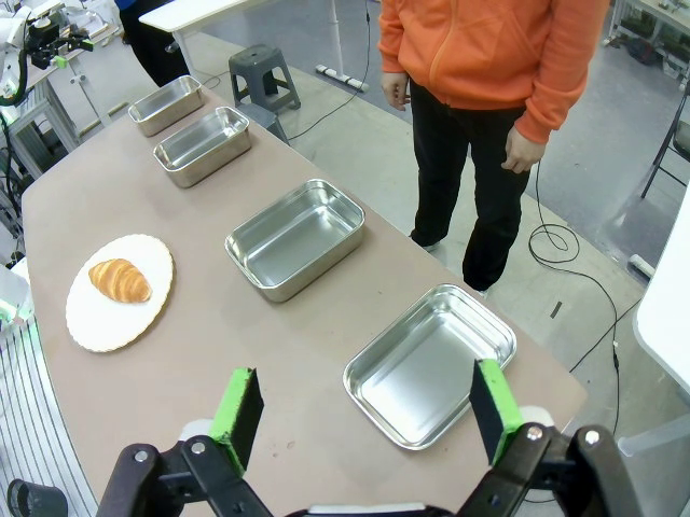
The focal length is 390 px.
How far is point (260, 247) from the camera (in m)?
0.588
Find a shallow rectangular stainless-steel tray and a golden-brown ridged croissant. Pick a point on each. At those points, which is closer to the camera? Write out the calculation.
Shallow rectangular stainless-steel tray: at (411, 379), depth ≈ 45.3 cm
Golden-brown ridged croissant: at (115, 277), depth ≈ 54.6 cm
Depths: 45.3 < 54.6
Closer to the camera: shallow rectangular stainless-steel tray
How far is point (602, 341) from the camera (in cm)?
126.1
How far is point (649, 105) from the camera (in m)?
2.009
